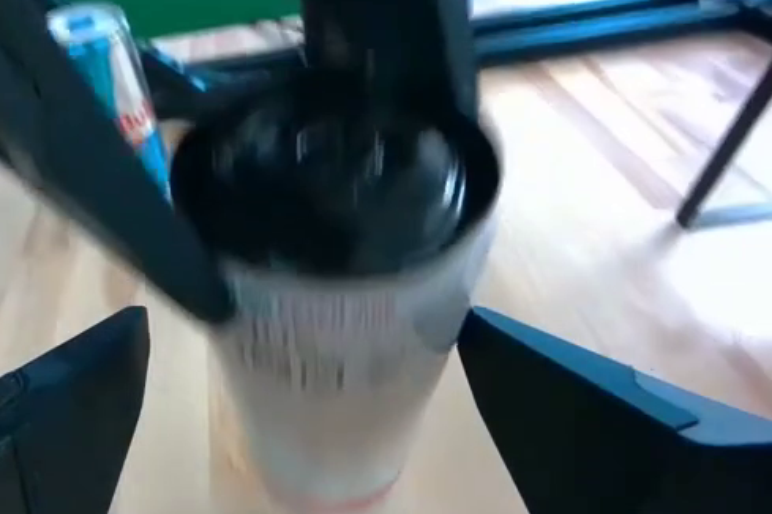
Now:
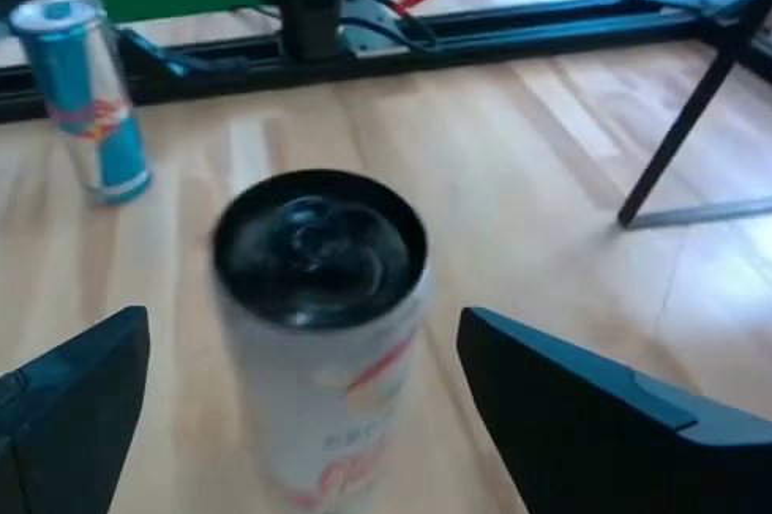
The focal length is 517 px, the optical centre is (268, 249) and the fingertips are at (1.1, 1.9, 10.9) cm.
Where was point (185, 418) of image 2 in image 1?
[222, 451]
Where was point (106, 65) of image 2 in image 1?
[130, 79]
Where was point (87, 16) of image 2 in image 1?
[111, 29]
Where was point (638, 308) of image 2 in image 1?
[711, 313]
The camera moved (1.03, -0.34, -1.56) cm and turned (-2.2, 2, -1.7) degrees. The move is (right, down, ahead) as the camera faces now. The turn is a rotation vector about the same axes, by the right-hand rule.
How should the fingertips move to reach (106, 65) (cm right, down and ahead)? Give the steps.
Match in image 1: (130, 79)
Lens distortion: small
Without the rotation = (130, 79) rotated by (2.2, -2, 1.7) degrees = (114, 50)
Parallax in y = 50 - 65 = -15 px
Pixels from centre = 50 - 249 = -199 px
Depth = (focal length * move down - pixels from centre * move ahead) / parallax = (517 * (-0.34) - (-199) * (-1.56)) / (-15) = (-175.78 - 310.44) / (-15) = -486.22 / (-15) = 32.4 cm
Right of the camera = (x - centre x) * depth / focal length = (106 - 268) * 32.4 / 517 = -10.2 cm
Down from the camera = (y - centre y) * depth / focal length = (65 - 249) * 32.4 / 517 = -11.5 cm
Offset = (right, down, depth) - fingertips = (-10.2, -11.5, 32.4) - (1.1, 1.9, 10.9) = (-11.3, -13.4, 21.5) cm
Would closing now pinch that exact spot? no
